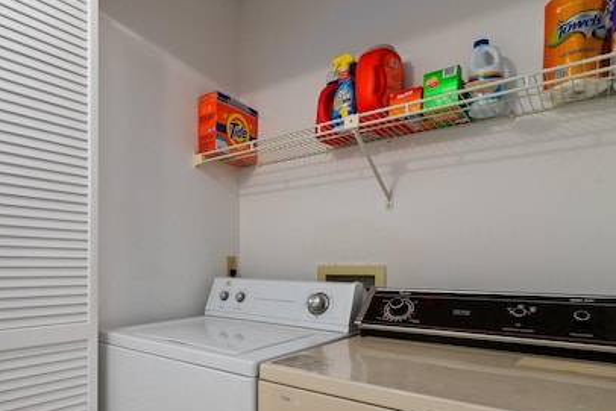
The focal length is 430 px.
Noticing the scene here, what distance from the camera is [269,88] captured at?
85.8 inches

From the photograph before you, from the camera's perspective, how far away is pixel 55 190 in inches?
50.2

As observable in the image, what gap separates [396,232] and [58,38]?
1.36 metres

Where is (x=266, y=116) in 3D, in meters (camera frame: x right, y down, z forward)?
(-0.22, -0.43, 2.18)

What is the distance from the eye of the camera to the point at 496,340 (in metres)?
1.24

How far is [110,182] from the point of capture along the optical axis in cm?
159

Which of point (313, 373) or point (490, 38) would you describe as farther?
point (490, 38)

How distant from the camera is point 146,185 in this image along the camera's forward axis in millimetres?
1735

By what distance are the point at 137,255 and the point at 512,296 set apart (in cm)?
132

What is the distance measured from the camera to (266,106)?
218cm

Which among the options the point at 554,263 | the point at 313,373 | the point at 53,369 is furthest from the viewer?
the point at 554,263

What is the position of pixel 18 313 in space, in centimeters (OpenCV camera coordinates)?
(-84, 31, 114)

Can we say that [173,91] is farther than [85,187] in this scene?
Yes

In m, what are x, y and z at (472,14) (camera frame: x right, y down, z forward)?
(0.56, -0.66, 1.69)

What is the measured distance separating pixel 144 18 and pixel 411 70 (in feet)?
3.64

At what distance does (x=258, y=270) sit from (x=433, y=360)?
1.13 m

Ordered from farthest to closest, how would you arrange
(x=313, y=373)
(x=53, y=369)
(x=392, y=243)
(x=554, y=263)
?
1. (x=392, y=243)
2. (x=554, y=263)
3. (x=53, y=369)
4. (x=313, y=373)

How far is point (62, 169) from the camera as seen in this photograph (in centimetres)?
130

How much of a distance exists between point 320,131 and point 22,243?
3.64 feet

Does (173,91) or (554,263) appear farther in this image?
(173,91)

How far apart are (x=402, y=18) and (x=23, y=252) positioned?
1.61m

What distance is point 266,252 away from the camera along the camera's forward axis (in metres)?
2.10

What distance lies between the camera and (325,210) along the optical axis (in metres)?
1.94
